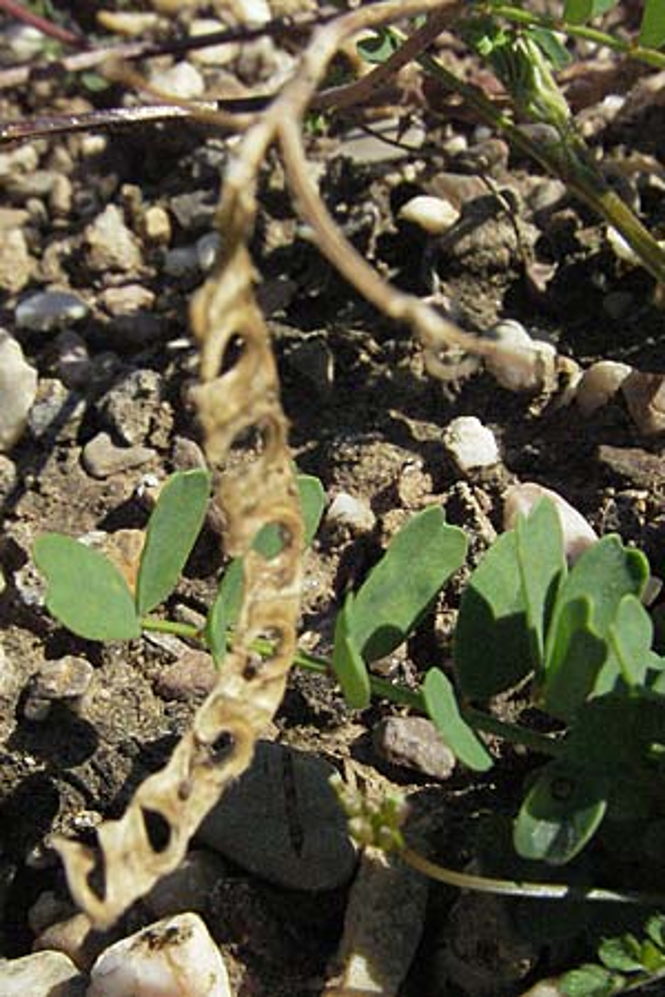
[request] Give the true size of the green leaf seen at (493,625) along its longest axis.
[reply] 1.2 cm.
[request] Estimate the camera's range to the light grey rock seen at (284,823).
[1] 17.8 cm
[2] 9.1 cm
[reply] 1
[request] Measure how far the green leaf seen at (493,625) and the light grey rock seen at (284,823) are from each other.
[1] 10.4 cm
[2] 2.5 cm
[3] 5.1 cm
[reply] 2
[request] the depth at the green leaf seen at (493,625)?
[1] 28.4 cm
[2] 82.6 cm
[3] 16.6 cm
[4] 48.4 cm
[reply] 3
[request] Width of the green leaf seen at (493,625) please.
[reply] 0.5 cm.
